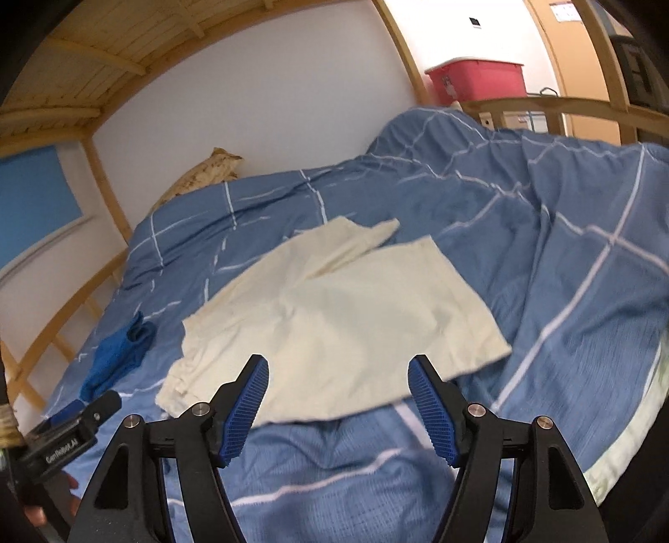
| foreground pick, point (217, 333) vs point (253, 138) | point (217, 333) |
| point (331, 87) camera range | 40.9 inches |
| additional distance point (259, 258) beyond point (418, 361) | 18.4 inches |
